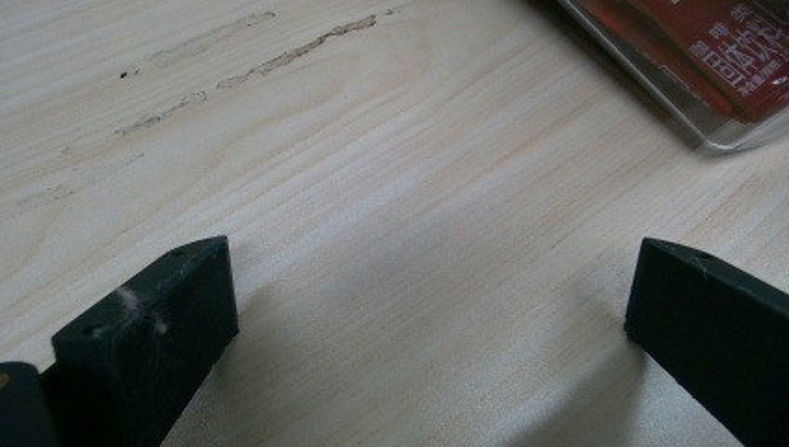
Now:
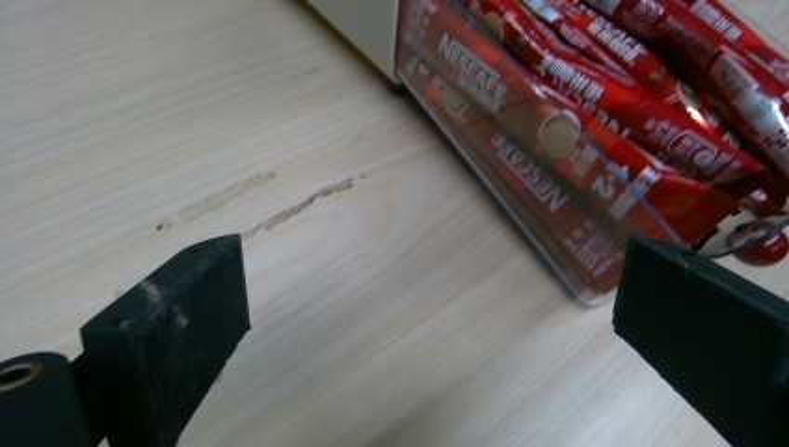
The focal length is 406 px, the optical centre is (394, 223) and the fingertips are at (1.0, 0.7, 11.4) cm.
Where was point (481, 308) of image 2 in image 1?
[560, 161]
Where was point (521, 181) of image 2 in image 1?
out of view
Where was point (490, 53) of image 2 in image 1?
out of view
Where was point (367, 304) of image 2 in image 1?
[399, 157]
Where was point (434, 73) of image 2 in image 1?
out of view
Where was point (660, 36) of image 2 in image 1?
out of view
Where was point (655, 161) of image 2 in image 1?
out of view
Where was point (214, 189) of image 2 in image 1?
[196, 31]
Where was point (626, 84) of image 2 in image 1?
out of view
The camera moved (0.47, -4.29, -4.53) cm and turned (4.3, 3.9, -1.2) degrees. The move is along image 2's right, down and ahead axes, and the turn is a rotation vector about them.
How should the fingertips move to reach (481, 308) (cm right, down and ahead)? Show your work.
Match in image 1: (560, 161)
Lens distortion: small
With the camera's turn undone = (560, 161) rotated by (-4.3, -3.9, 1.2) degrees = (528, 196)
Parallax in y = 196 − 308 = -112 px
Pixels from centre = 196 − 223 = -27 px
Depth = (focal length × move down − pixels from centre × move ahead) / parallax = (406 × (-4.29) − (-27) × (-4.53)) / (-112) = (-1741.74 − 122.31) / (-112) = -1864.05 / (-112) = 16.6 cm
Right of the camera = (x − centre x) × depth / focal length = (481 − 394) × 16.6 / 406 = 3.6 cm
Down from the camera = (y − centre y) × depth / focal length = (308 − 223) × 16.6 / 406 = 3.5 cm
Offset = (right, down, depth) − fingertips = (3.6, 3.5, 16.6) − (1.0, 0.7, 11.4) = (2.6, 2.8, 5.2) cm
Would the fingertips close on that exact spot? no
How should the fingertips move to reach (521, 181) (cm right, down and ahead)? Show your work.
Match in image 1: out of view, so can't triangulate
Estimated depth ≈ 16.3 cm
Right of the camera = (x − centre x) × depth / focal length = (521 − 394) × 16.3 / 406 = 5.1 cm
Down from the camera = (y − centre y) × depth / focal length = (181 − 223) × 16.3 / 406 = -1.7 cm
Offset = (right, down, depth) − fingertips = (5.1, -1.7, 16.3) − (1.0, 0.7, 11.4) = (4.1, -2.4, 4.9) cm
Would the fingertips close on that exact spot? no
